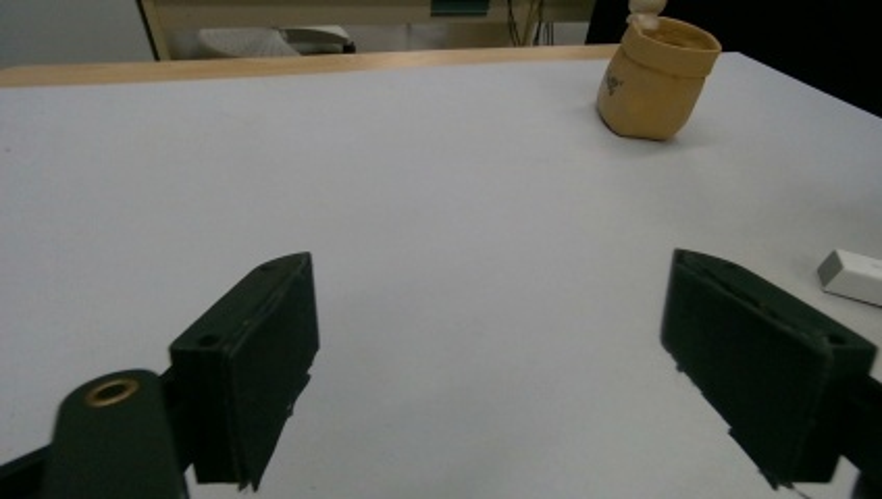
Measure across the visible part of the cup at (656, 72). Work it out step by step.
True size ~ 7.2 cm
Edges: (611, 57), (702, 88)
Apparent size = sqrt((702 - 611)**2 + (88 - 57)**2) = 96 px
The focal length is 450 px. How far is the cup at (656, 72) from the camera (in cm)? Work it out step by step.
Distance = focal length * true size / apparent size = 450 * 7.2 / 96 = 33.8 cm
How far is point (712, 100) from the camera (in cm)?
45.5
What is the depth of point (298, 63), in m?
0.45
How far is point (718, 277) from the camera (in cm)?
8.3
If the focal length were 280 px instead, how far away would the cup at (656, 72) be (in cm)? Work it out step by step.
Distance = focal length * true size / apparent size = 280 * 7.2 / 96 = 21.0 cm
